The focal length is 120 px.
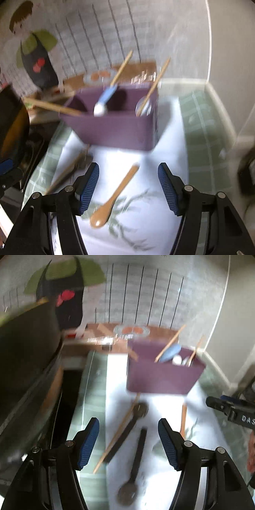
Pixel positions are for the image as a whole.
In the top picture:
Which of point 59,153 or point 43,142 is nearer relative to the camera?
point 59,153

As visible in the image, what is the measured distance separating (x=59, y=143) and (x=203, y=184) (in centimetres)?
35.8

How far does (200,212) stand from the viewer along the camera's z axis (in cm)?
4.6

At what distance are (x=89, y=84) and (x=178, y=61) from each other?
10.86 inches

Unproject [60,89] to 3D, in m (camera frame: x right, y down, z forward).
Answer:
(-0.254, -0.146, 0.392)

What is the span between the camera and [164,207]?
0.161 metres

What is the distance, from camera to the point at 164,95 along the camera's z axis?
33.1 cm

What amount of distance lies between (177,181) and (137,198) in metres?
0.133

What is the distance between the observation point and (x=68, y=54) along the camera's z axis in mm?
281

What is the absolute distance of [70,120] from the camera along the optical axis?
8.62 inches

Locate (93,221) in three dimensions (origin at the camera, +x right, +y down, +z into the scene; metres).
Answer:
(-0.062, 0.166, 0.162)

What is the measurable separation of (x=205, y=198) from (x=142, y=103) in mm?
181

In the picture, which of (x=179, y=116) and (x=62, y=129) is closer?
(x=179, y=116)

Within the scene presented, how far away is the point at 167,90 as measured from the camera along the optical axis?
32.0 centimetres

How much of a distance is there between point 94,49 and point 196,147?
13.43 inches

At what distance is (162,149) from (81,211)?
0.668 ft

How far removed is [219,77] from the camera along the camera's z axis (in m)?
0.198

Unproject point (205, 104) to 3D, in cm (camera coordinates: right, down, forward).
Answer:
(19.4, -5.9, 25.0)

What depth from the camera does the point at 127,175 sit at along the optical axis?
0.215 m

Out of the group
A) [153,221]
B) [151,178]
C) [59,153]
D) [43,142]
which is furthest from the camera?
[43,142]

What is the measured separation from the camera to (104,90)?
243 millimetres

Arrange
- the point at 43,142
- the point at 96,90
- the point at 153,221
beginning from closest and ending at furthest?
the point at 153,221, the point at 96,90, the point at 43,142

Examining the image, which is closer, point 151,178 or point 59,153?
point 151,178
